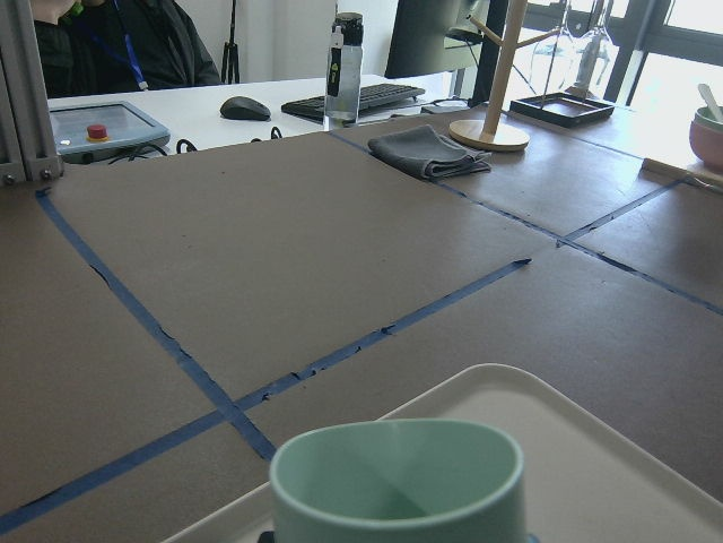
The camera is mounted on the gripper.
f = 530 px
The spot at (x=97, y=102) lies at roughly 105 centimetres from the camera.
The distance of the spot at (x=364, y=114) from the spot at (x=113, y=380) is about 107 centimetres.
Of the spot at (x=364, y=114) and the spot at (x=253, y=231), the one in front from the camera's view is the spot at (x=253, y=231).
The spot at (x=350, y=523) lies at a distance from the spot at (x=558, y=252) of about 46 centimetres.
